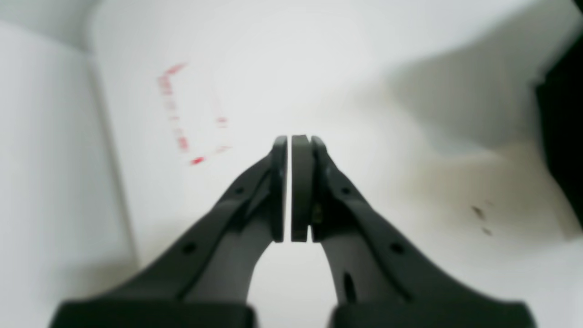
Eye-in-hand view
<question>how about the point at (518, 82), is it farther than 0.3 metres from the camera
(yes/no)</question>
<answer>no</answer>
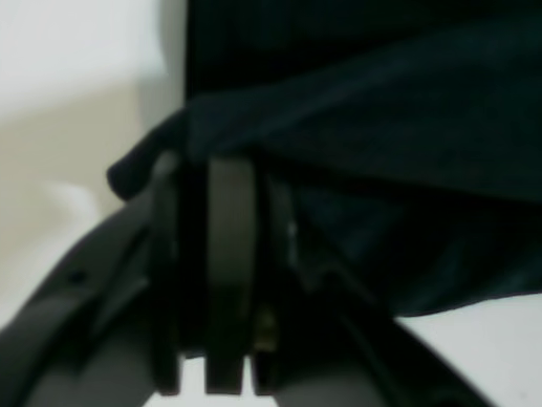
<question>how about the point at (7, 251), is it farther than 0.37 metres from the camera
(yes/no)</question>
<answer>no</answer>
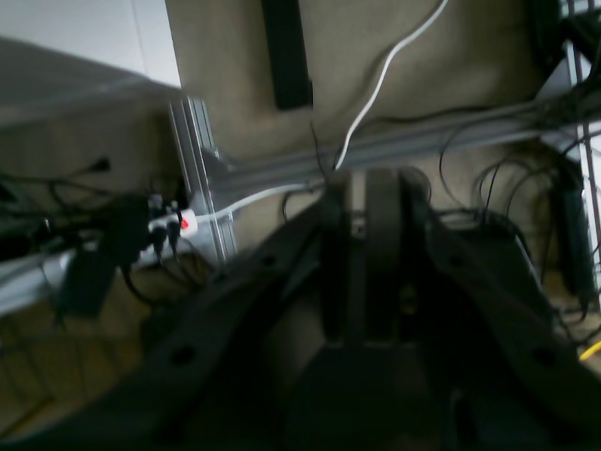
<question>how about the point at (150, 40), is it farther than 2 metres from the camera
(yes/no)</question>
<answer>no</answer>
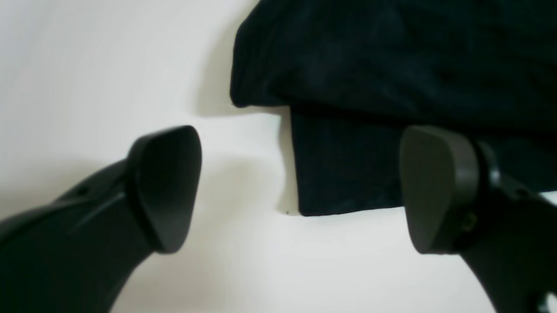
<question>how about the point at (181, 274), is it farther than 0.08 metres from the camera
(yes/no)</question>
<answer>yes</answer>
